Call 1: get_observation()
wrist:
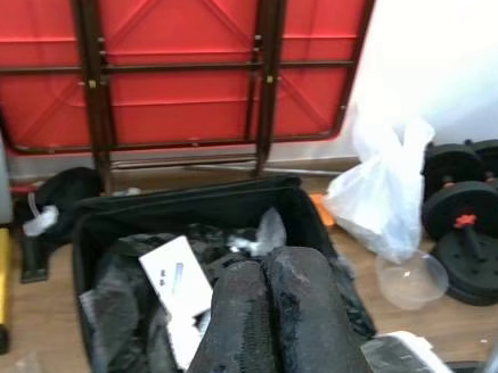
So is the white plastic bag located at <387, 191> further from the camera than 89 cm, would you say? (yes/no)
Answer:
Yes.
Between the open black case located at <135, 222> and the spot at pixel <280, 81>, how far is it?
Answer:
The distance from the spot at pixel <280, 81> to the open black case located at <135, 222> is 49.2 cm.
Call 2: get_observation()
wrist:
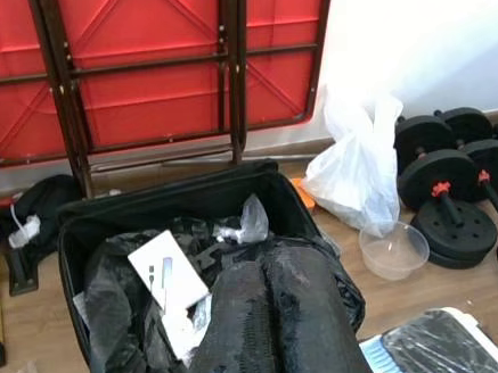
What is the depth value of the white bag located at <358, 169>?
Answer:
The camera is separated from the white bag located at <358, 169> by 122.9 cm.
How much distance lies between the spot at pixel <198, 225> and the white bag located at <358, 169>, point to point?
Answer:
distance from the spot at pixel <198, 225> to the white bag located at <358, 169> is roughly 47.4 cm
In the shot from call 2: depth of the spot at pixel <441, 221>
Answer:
Along the camera's viewing axis, the spot at pixel <441, 221> is 120.6 cm out.
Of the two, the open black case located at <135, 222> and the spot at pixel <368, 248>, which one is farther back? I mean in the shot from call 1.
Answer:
Checking the open black case located at <135, 222> against the spot at pixel <368, 248>, the farther from the camera turns out to be the spot at pixel <368, 248>.
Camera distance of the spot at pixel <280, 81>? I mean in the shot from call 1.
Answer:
Relative to the camera, the spot at pixel <280, 81> sits at a depth of 113.4 cm.
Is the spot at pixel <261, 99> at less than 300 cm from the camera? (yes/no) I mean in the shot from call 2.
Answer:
Yes.
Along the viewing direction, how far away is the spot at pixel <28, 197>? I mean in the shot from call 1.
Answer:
The spot at pixel <28, 197> has a depth from the camera of 120.4 cm.
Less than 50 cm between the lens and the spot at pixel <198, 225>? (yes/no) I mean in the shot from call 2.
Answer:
No.
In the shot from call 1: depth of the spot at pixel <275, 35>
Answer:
The spot at pixel <275, 35> has a depth from the camera of 99.5 cm.
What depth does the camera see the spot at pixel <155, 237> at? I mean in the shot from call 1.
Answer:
The spot at pixel <155, 237> sits 94.6 cm from the camera.
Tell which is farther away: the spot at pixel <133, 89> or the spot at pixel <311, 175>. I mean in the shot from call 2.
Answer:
Of the spot at pixel <133, 89> and the spot at pixel <311, 175>, the one with the larger depth is the spot at pixel <311, 175>.
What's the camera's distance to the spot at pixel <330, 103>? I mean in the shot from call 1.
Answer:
From where the picture was taken, the spot at pixel <330, 103> is about 120.9 cm away.
